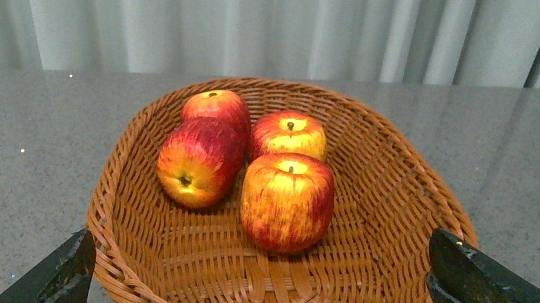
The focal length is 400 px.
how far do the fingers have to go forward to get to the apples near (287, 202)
About 12.8 cm.
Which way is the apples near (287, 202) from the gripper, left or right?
It's right for the apples near (287, 202).
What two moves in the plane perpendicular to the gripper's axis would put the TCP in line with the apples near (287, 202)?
It's 3.5 cm to the right and 8.7 cm down in the gripper's frame.
